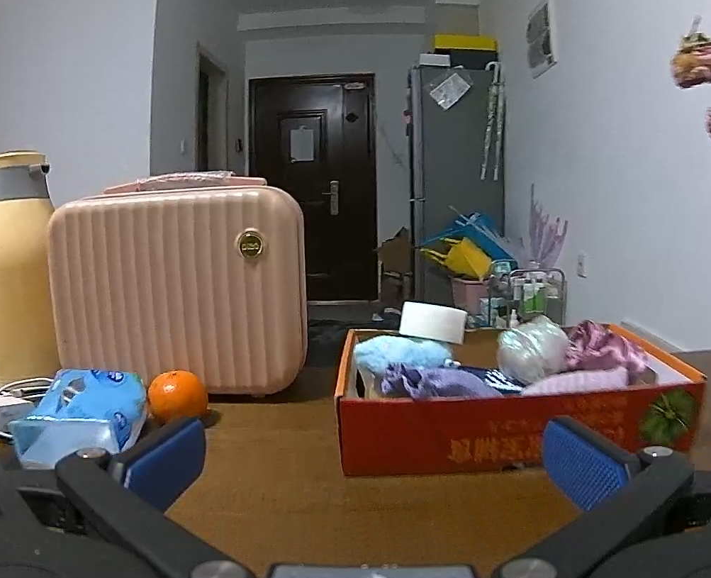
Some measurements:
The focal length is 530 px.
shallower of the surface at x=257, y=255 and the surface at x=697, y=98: the surface at x=257, y=255
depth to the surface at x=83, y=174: 266.7 cm
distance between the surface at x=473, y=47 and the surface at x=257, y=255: 305.4 cm
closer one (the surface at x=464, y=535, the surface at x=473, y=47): the surface at x=464, y=535
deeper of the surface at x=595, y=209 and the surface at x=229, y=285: the surface at x=595, y=209
